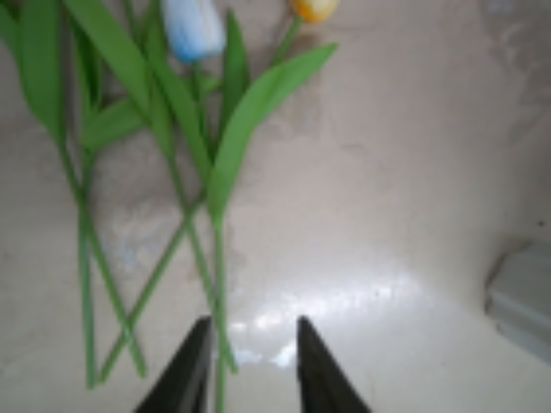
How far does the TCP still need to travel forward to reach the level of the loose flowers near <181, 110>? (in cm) 8.9 centimetres
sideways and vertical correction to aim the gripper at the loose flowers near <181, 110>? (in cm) Left: 4.2 centimetres, then up: 6.9 centimetres
